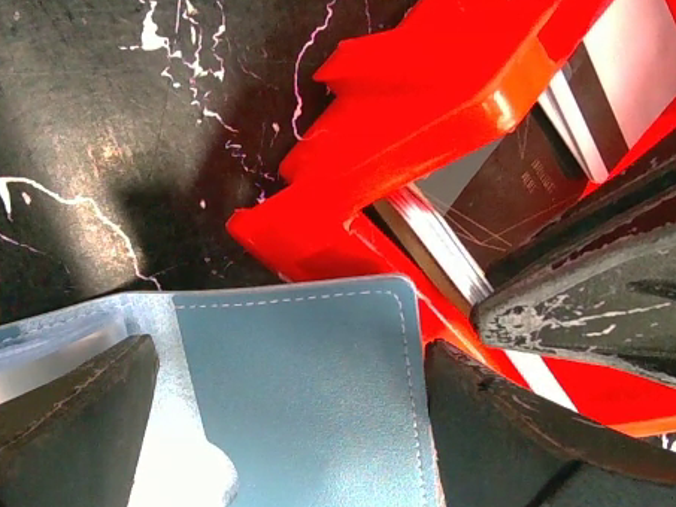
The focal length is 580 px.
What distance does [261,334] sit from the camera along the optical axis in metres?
0.141

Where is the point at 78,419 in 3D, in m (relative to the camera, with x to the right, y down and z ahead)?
(-0.044, 0.028, 0.094)

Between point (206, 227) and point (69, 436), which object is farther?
point (206, 227)

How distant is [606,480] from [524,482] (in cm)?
2.3

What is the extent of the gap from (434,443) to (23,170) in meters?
0.117

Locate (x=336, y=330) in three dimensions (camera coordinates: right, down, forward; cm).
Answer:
(-0.1, 1.8, 13.7)

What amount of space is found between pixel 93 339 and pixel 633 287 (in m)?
0.120

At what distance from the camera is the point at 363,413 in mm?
143

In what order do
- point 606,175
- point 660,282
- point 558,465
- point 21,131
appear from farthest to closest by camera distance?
point 606,175 → point 21,131 → point 660,282 → point 558,465

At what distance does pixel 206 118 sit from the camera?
15.3cm

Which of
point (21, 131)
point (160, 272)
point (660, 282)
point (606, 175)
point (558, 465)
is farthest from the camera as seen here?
point (606, 175)

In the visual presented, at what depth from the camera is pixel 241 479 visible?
0.157 meters

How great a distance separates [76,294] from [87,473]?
59 millimetres

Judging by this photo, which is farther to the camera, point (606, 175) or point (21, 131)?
point (606, 175)

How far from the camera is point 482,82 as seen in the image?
0.353ft

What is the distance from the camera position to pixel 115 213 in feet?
0.477

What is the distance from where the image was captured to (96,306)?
14.4 cm

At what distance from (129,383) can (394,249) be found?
6.9 cm

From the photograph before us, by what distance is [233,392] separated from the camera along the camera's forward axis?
14.8cm

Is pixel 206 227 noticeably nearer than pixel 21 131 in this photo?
No

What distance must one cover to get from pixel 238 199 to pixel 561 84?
11.2 centimetres

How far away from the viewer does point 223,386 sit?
0.486 ft

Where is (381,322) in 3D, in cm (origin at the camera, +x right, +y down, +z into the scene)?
(1.0, 1.6, 13.4)
